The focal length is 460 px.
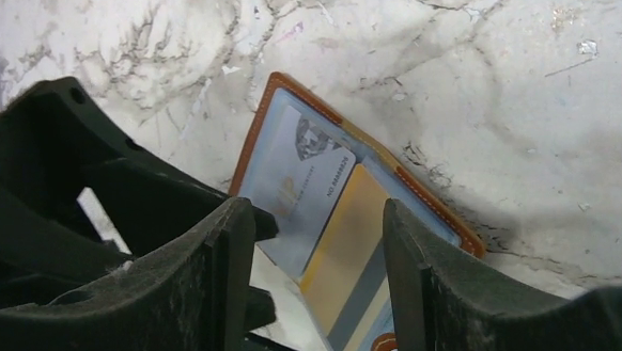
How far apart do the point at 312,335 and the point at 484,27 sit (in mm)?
195

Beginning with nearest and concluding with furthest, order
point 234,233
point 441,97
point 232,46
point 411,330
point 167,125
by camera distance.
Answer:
point 411,330 → point 234,233 → point 441,97 → point 232,46 → point 167,125

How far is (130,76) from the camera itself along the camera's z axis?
39.1 centimetres

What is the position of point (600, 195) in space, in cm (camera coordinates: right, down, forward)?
(10.8, 0.8, 16.7)

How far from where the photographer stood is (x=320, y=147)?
0.798 feet

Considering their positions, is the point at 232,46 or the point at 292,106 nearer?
the point at 292,106

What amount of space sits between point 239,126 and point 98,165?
4.17 inches

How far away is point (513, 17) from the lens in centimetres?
18.0

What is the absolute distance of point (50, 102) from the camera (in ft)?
0.653

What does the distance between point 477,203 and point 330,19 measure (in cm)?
12.1

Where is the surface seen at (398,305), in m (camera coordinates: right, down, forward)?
(0.021, 0.032, 0.114)

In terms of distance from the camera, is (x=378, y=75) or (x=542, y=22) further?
(x=378, y=75)

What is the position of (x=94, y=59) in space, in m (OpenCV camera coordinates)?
(-0.200, -0.108, 0.431)

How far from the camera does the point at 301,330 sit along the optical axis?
285 mm

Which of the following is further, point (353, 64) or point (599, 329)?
point (353, 64)

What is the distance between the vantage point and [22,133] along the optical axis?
0.191 m

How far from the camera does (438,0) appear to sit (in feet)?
0.657

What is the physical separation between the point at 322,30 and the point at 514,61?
0.105 metres

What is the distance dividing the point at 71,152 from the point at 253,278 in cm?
14.5

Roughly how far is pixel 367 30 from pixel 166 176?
120 mm

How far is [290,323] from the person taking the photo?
0.292 meters

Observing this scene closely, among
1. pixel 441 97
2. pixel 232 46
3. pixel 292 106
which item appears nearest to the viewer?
pixel 441 97

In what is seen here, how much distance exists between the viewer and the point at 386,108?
22.6 centimetres
